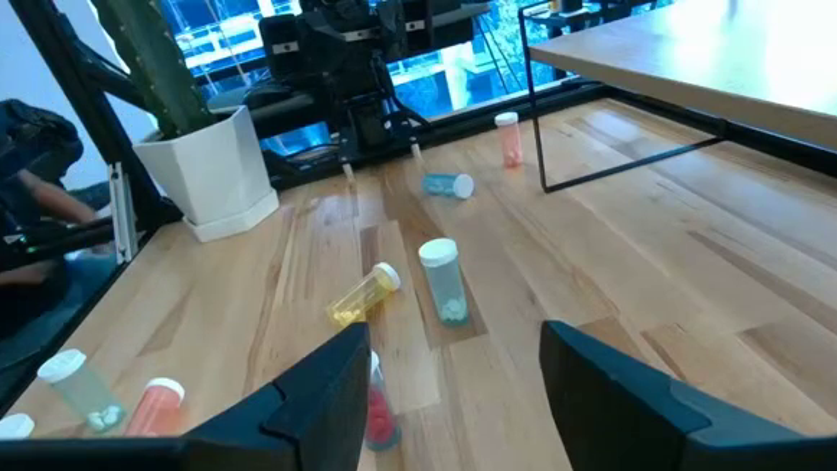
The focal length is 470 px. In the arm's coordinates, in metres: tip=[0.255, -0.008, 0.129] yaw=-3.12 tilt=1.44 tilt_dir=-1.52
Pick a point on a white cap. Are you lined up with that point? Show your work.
White cap: at (68, 360)
Spot straight below the gripper: below the image
Error right in the image ≈ -0.281 m
Error up in the image ≈ 0.160 m
Image right, in the arm's axes = (cos(yaw), sin(yaw)) = (cos(-3.12), sin(-3.12)) = (-1.000, -0.022)
Image up, in the arm's axes = (-sin(yaw), cos(yaw)) = (0.022, -1.000)
Move = error right · image right + error up · image up = -0.281 · (-1.000, -0.022) + 0.160 · (0.022, -1.000) = (0.285, -0.154) m
Goal = tip + move = (0.255, -0.008) + (0.285, -0.154) = (0.540, -0.162) m
Distance to move = √(0.285² + (-0.154)²) = 0.324 m
Lined up (within 0.02 m)? 0.324 ≥ 0.02, so no
